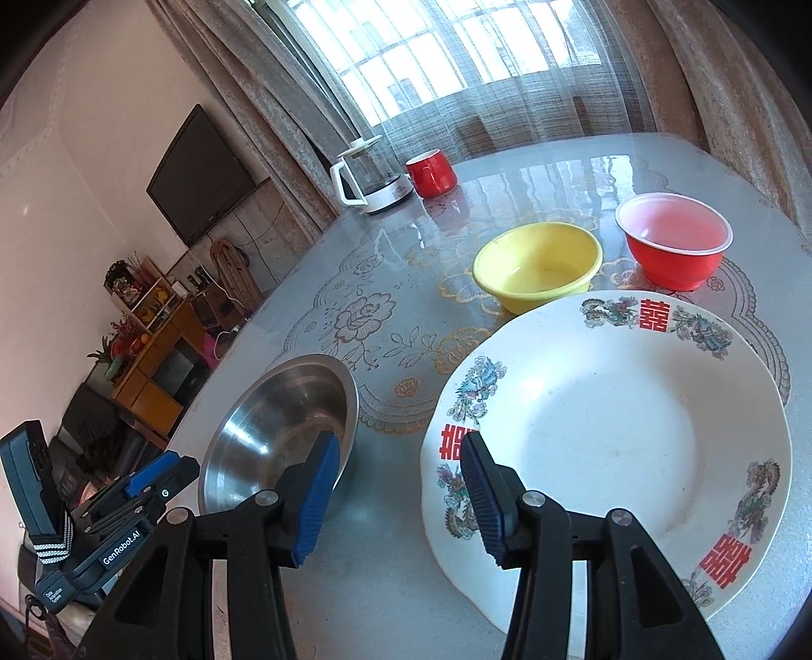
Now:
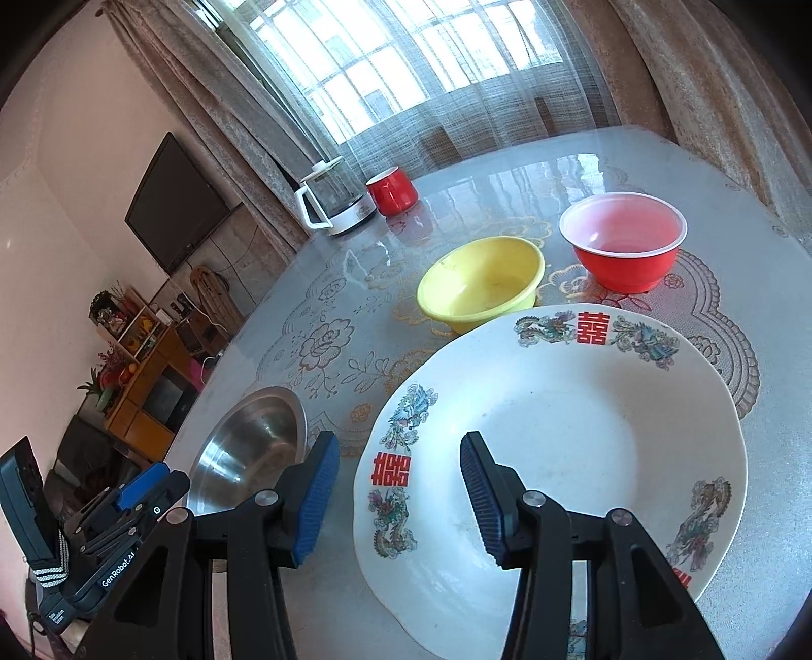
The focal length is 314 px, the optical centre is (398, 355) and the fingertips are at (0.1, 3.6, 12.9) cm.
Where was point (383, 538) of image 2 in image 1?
[456, 516]
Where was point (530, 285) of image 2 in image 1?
[590, 270]
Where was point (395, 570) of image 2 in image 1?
[466, 550]
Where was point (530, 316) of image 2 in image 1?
[595, 298]
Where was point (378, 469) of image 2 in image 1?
[447, 442]
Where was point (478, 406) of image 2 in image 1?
[545, 384]
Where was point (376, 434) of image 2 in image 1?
[443, 405]
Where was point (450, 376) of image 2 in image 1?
[519, 351]
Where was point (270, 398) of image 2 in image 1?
[308, 366]
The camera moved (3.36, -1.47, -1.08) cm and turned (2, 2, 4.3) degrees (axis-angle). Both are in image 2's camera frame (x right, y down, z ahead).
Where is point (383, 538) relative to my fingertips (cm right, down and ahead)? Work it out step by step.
In image 1: (456, 516)
Lens distortion: too large to triangulate
Depth by eye ≈ 13.3 cm
Right of the camera ≈ -0.7 cm
Down from the camera ≈ 8.9 cm
Offset = (right, down, depth) - fingertips = (-0.7, 8.9, 13.3) - (0.1, 3.6, 12.9) = (-0.8, 5.3, 0.4) cm
If I closed now, would that point be between the fingertips? no
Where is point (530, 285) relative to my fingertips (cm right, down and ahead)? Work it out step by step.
In image 1: (590, 270)
Lens distortion: too large to triangulate
Depth by eye ≈ 21.0 cm
Right of the camera ≈ 9.6 cm
Down from the camera ≈ -5.1 cm
Offset = (right, down, depth) - fingertips = (9.6, -5.1, 21.0) - (0.1, 3.6, 12.9) = (9.5, -8.7, 8.1) cm
If I closed now, would that point be between the fingertips? no
